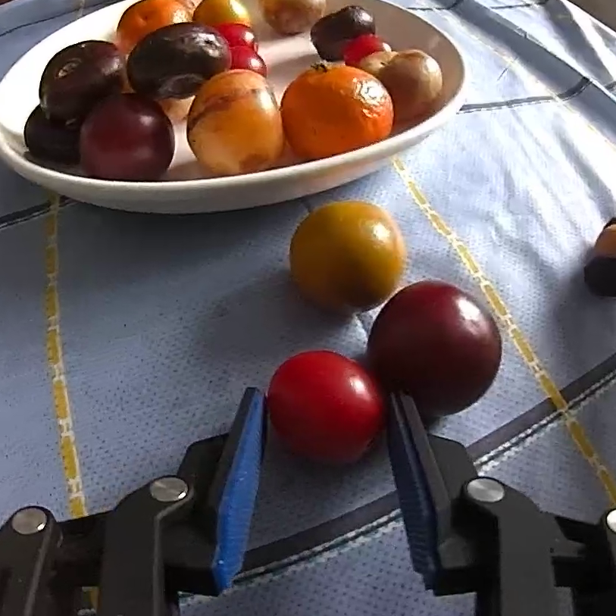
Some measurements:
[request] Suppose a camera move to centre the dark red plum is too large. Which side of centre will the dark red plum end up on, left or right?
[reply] left
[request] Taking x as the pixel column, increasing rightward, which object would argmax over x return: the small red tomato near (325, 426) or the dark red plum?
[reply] the dark red plum
